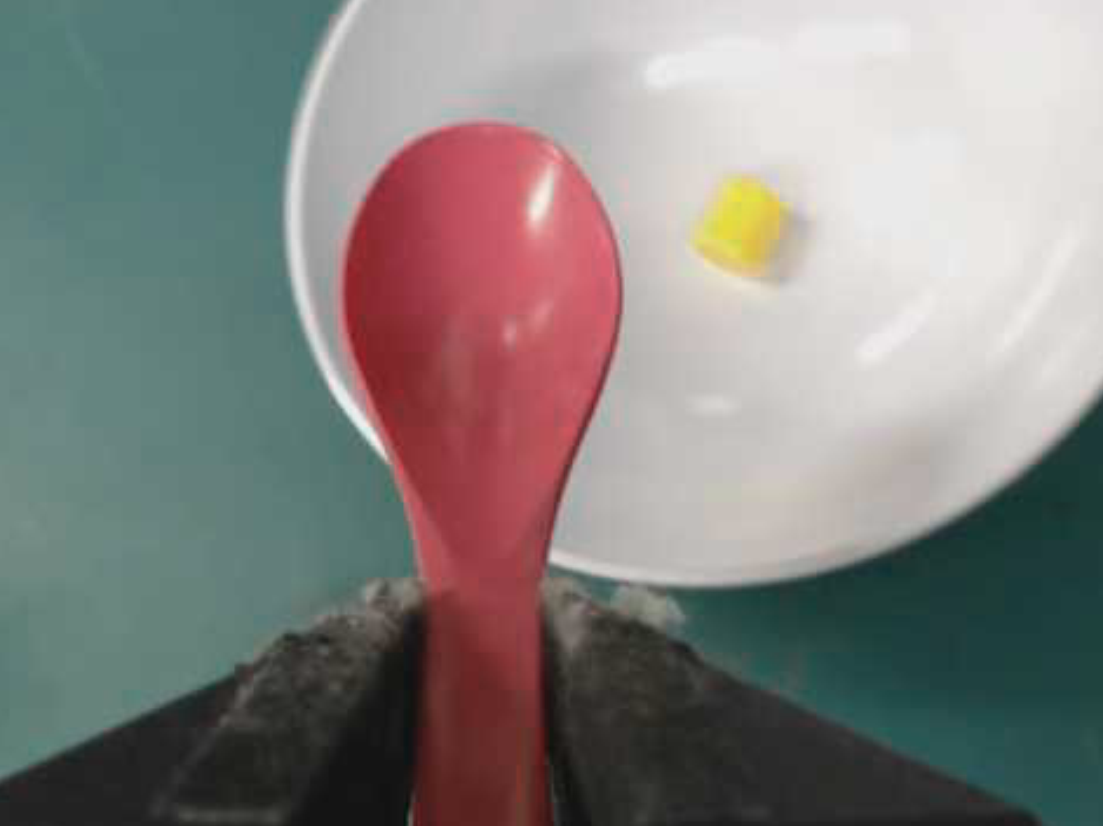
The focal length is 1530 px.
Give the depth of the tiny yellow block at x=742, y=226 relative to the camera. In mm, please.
299 millimetres
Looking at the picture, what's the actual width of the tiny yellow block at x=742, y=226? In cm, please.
1.6 centimetres
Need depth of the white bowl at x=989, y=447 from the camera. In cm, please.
24.9 centimetres
